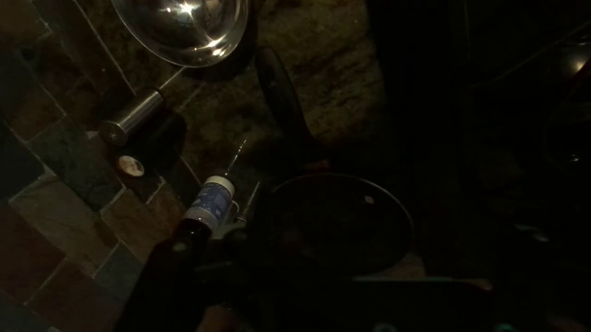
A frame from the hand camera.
What's the camera's distance to the blue-labelled bottle located at (209, 200)? In inches, please. 17.5 inches
Can you tell if the tiled wall located at (60, 222) is more than 20 inches away from the camera? no
How far away does the steel cylinder located at (138, 111) sit from the point where this was shot? In inches, please. 15.0 inches
